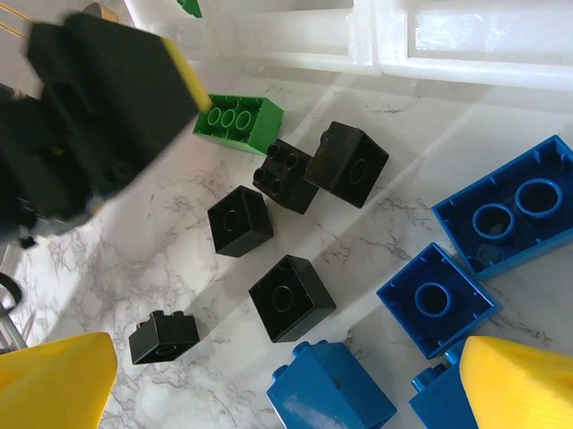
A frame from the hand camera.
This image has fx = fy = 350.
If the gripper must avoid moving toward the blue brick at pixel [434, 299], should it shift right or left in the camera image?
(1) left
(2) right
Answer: 1
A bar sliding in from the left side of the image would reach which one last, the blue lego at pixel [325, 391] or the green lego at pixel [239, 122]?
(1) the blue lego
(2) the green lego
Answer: 1
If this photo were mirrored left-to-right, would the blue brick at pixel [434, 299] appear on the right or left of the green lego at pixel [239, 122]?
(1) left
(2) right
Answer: 1
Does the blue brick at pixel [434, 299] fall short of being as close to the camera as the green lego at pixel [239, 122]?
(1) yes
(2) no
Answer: 2
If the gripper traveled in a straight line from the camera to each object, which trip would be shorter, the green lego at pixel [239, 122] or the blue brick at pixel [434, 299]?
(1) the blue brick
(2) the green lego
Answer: 1
